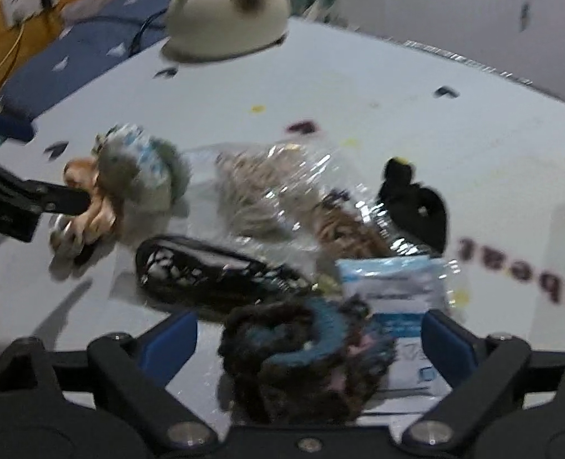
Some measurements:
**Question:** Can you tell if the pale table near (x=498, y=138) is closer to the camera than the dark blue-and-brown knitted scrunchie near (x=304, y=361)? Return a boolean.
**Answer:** False

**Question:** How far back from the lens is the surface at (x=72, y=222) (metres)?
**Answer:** Approx. 0.28 metres.

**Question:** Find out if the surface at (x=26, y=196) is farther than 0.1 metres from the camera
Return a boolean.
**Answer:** True

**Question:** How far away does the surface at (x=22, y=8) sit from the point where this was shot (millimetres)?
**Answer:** Approx. 786 millimetres.

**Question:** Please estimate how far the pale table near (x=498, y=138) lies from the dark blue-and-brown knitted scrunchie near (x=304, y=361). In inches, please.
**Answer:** Approx. 14 inches.

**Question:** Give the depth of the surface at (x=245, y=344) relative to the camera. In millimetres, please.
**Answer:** Approx. 201 millimetres.

